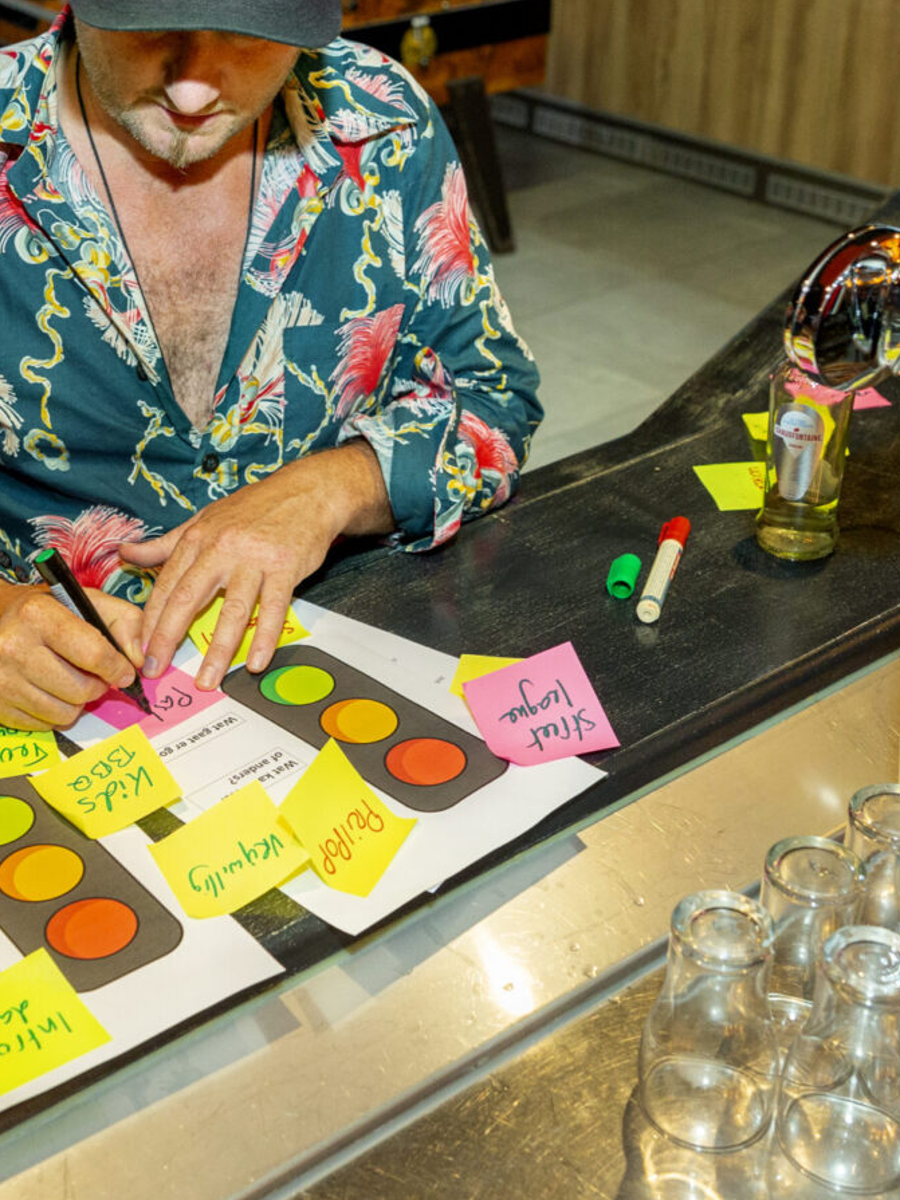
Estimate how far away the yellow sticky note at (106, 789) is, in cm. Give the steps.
Endpoints: (57, 810), (161, 758)
True size ≈ 8.0 cm
Apparent size = sqrt((161 - 57)^2 + (810 - 758)^2) = 116 px
Focal length ≈ 1590 px
Depth = focal length * true size / apparent size = 1590 * 8.0 / 116 = 109.7 cm
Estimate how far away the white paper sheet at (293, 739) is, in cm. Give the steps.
Endpoints: (150, 735), (598, 778)
True size ≈ 31.3 cm
Apparent size = sqrt((598 - 150)^2 + (778 - 735)^2) = 450 px
Depth = focal length * true size / apparent size = 1590 * 31.3 / 450 = 110.6 cm
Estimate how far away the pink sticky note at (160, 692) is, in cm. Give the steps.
Endpoints: (74, 733), (194, 680)
True size ≈ 9.9 cm
Apparent size = sqrt((194 - 74)^2 + (733 - 680)^2) = 131 px
Depth = focal length * true size / apparent size = 1590 * 9.9 / 131 = 120.2 cm
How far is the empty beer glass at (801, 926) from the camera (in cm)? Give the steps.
Endpoints: (820, 836), (783, 1041)
True size ≈ 11.5 cm
Apparent size = sqrt((820 - 783)^2 + (1041 - 836)^2) = 208 px
Depth = focal length * true size / apparent size = 1590 * 11.5 / 208 = 87.9 cm
